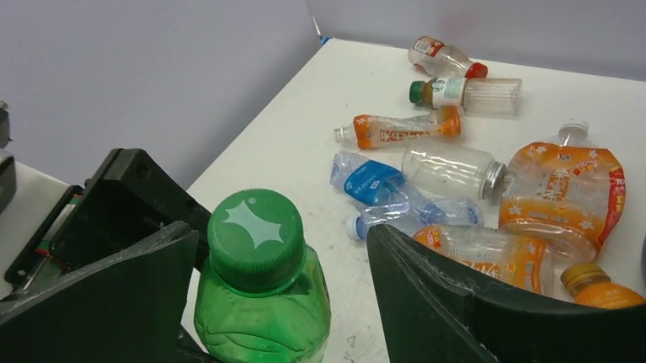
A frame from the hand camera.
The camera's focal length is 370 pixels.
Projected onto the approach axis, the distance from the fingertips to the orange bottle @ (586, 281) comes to eight centimetres.
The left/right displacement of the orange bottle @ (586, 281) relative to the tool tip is thirty-two centimetres to the right.
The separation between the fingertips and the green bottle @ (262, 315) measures three centimetres.
